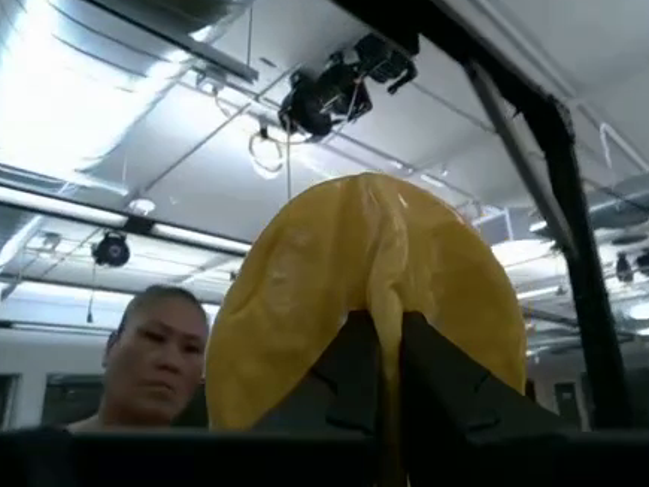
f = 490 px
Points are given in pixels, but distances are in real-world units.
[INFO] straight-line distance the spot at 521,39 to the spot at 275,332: 6 ft.
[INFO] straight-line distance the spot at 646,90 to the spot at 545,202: 5 ft.
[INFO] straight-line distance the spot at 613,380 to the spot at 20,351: 13 ft.
